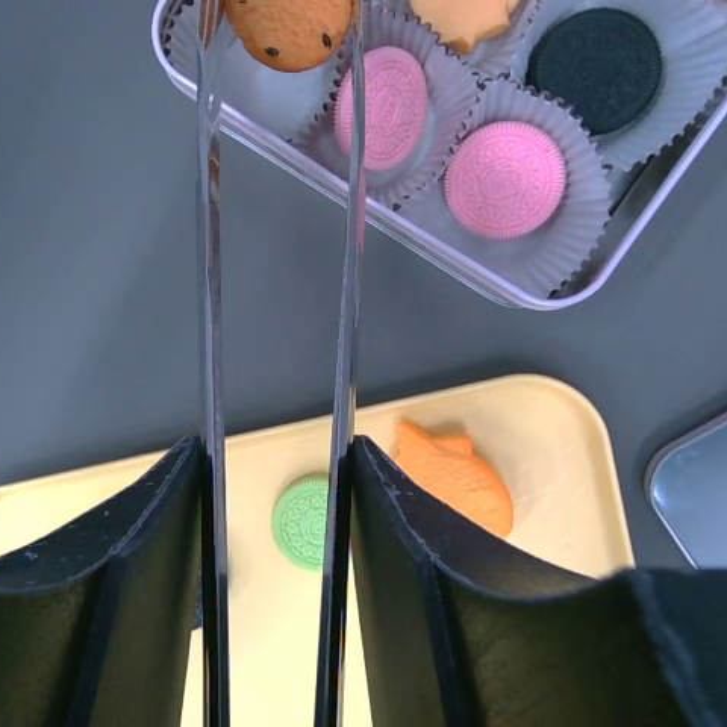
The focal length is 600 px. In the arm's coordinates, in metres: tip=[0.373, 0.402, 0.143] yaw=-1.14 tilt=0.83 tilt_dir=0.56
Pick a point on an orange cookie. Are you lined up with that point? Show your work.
Orange cookie: at (462, 480)
Where the gripper would land, going straight down: (318, 399)
Gap right in the image ≈ 0.062 m
Gap up in the image ≈ -0.032 m
Image right, in the arm's axes = (cos(yaw), sin(yaw)) = (cos(-1.14), sin(-1.14)) = (0.418, -0.909)
Image up, in the arm's axes = (-sin(yaw), cos(yaw)) = (0.909, 0.418)
Move = gap right · image right + gap up · image up = 0.062 · (0.418, -0.909) + (-0.032) · (0.909, 0.418) = (-0.003, -0.070) m
New position = tip + move = (0.373, 0.402) + (-0.003, -0.070) = (0.370, 0.332) m
Distance to move = √((-0.003)² + (-0.070)²) = 0.070 m
Lined up (within 0.02 m)? 0.070 ≥ 0.02, so no
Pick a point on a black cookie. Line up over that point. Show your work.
Black cookie: at (597, 61)
Where the gripper would land, going straight down: (318, 399)
Gap right in the image ≈ 0.107 m
Gap up in the image ≈ 0.132 m
Image right, in the arm's axes = (cos(yaw), sin(yaw)) = (cos(-1.14), sin(-1.14)) = (0.418, -0.909)
Image up, in the arm's axes = (-sin(yaw), cos(yaw)) = (0.909, 0.418)
Move = gap right · image right + gap up · image up = 0.107 · (0.418, -0.909) + 0.132 · (0.909, 0.418) = (0.165, -0.042) m
New position = tip + move = (0.373, 0.402) + (0.165, -0.042) = (0.538, 0.360) m
Distance to move = √(0.165² + (-0.042)²) = 0.170 m
Lined up to begin with (within 0.02 m)? 0.170 ≥ 0.02, so no
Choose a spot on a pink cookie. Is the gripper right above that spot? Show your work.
Pink cookie: at (506, 177)
Where the gripper would land, going straight down: (318, 399)
Gap right in the image ≈ 0.074 m
Gap up in the image ≈ 0.089 m
Image right, in the arm's axes = (cos(yaw), sin(yaw)) = (cos(-1.14), sin(-1.14)) = (0.418, -0.909)
Image up, in the arm's axes = (-sin(yaw), cos(yaw)) = (0.909, 0.418)
Move = gap right · image right + gap up · image up = 0.074 · (0.418, -0.909) + 0.089 · (0.909, 0.418) = (0.112, -0.030) m
New position = tip + move = (0.373, 0.402) + (0.112, -0.030) = (0.485, 0.372) m
Distance to move = √(0.112² + (-0.030)²) = 0.116 m
Lined up (within 0.02 m)? 0.116 ≥ 0.02, so no
